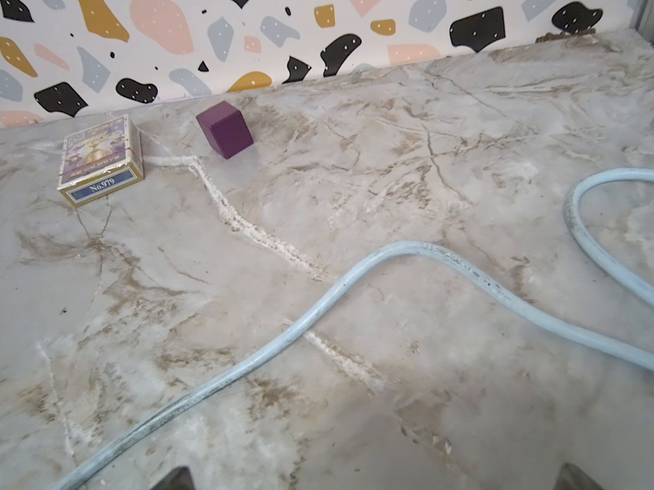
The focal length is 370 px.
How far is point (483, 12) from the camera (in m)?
0.37
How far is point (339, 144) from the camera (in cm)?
30.3
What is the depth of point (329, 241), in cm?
23.9
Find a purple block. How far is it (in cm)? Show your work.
Location: (222, 122)
Edge pixels: (208, 139), (243, 119)
Size in the image = sqrt((243 - 208)^2 + (139 - 119)^2) = 40 px
Actual size ≈ 3.3 cm
Depth = focal length * actual size / size in the image = 370 * 3.3 / 40 = 30.5 cm
